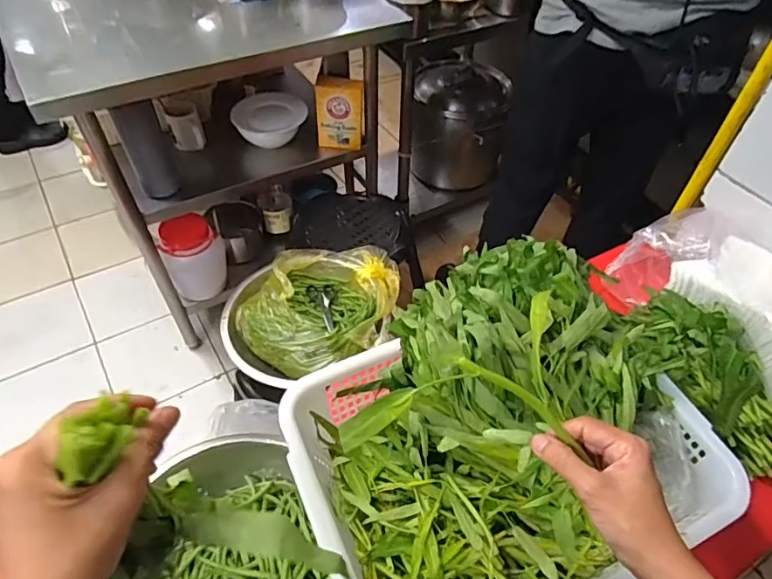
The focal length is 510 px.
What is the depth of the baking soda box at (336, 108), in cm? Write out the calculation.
Opposite edges: (339, 77), (339, 149)
Real size ≈ 19.1 cm
Size in pixels = 149 − 77 = 72 px
Depth = focal length × real size / size in pixels = 510 × 19.1 / 72 = 135.3 cm
